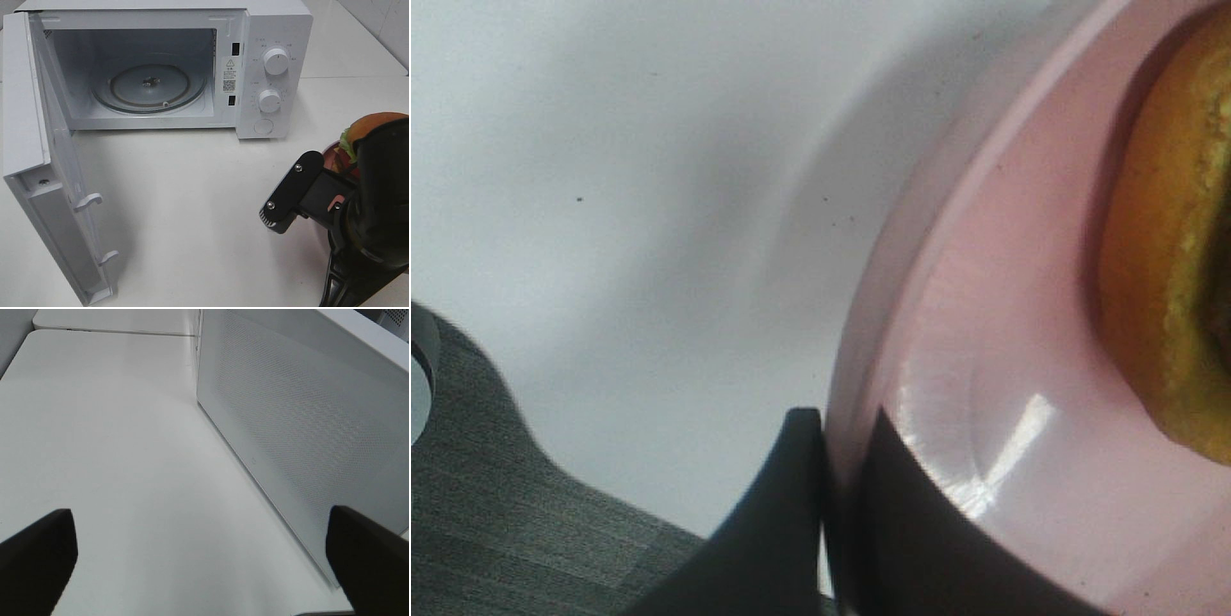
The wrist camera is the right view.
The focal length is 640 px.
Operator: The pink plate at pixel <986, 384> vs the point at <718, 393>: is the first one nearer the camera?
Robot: yes
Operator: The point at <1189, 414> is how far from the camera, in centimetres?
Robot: Maybe 13.1 cm.
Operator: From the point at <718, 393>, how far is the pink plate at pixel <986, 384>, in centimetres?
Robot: Approximately 9.9 cm.
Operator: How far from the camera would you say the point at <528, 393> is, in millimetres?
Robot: About 177 mm.
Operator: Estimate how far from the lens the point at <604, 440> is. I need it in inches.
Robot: It's roughly 7.5 in from the lens.
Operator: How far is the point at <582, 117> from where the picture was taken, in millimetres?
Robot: Approximately 162 mm.
